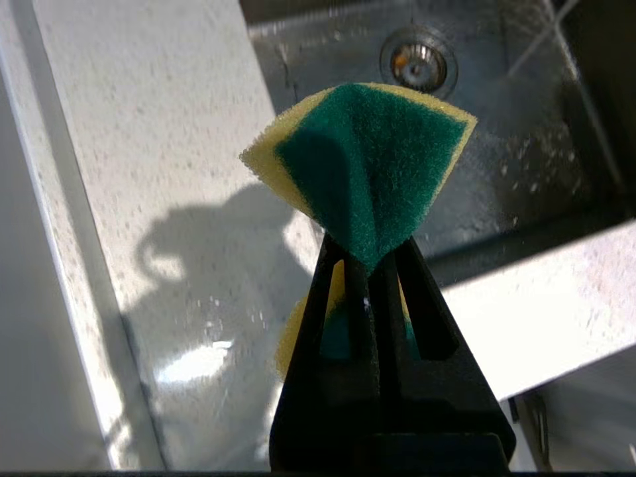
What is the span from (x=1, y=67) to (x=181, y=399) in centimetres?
25.1

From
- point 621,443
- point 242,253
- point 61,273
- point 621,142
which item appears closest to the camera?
point 61,273

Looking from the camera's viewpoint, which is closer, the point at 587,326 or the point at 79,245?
the point at 79,245

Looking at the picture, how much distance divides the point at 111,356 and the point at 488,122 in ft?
1.899

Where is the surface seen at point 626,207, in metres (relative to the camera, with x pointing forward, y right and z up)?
(0.590, 0.433, 0.044)

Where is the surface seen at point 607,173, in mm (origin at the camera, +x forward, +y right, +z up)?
(630, 433, 98)

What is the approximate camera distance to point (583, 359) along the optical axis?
1.166 ft

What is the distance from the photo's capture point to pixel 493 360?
345 mm

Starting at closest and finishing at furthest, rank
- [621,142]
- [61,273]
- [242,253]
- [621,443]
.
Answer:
[61,273], [242,253], [621,142], [621,443]

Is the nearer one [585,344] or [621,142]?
[585,344]

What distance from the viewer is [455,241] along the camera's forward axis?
59.5cm

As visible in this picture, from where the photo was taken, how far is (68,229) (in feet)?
0.913

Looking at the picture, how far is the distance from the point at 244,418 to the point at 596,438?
0.954m

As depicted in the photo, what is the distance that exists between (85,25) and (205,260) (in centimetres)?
20.6

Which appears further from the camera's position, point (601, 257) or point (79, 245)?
point (601, 257)

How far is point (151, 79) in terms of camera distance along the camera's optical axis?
342 mm

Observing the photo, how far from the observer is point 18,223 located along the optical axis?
0.819 ft

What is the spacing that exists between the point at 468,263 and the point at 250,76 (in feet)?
1.174

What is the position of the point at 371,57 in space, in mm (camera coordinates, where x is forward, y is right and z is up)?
(630, 78, 265)

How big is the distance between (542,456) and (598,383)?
1.233 ft

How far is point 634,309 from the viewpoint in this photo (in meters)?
0.366

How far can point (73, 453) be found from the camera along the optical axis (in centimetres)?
23.2

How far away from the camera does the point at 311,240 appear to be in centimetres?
34.1
